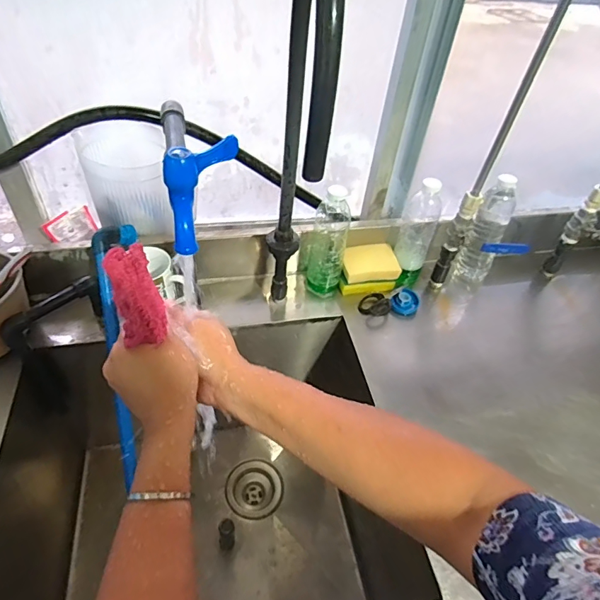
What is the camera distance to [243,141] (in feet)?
2.550

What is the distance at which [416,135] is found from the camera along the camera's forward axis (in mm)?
797

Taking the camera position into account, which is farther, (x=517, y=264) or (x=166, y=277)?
(x=517, y=264)

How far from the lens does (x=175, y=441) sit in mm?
362

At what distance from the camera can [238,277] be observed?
82.5 centimetres

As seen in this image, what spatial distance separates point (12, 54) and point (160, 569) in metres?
0.697

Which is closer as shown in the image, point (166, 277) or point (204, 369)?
point (204, 369)

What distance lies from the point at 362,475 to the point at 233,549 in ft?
2.010

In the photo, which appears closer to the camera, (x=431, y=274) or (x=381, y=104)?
(x=381, y=104)

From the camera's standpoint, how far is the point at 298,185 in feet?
2.774

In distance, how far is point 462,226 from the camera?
738 mm

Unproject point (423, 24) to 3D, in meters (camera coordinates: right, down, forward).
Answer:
(0.185, -0.416, 0.646)

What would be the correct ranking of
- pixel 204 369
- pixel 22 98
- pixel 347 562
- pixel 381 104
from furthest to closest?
pixel 347 562
pixel 381 104
pixel 22 98
pixel 204 369

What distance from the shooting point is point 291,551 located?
0.854 metres

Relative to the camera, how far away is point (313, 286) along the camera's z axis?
2.666ft

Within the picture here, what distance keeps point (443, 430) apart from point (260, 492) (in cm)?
48.0

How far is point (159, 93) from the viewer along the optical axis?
68.5 cm

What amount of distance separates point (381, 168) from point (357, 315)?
0.283m

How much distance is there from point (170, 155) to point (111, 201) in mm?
386

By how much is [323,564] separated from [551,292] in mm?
690

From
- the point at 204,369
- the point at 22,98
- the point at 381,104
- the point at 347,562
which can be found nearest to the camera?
the point at 204,369

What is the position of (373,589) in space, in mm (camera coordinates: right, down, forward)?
(128, 509, 799)

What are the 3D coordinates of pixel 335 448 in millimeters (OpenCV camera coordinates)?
(28, 120, 363)
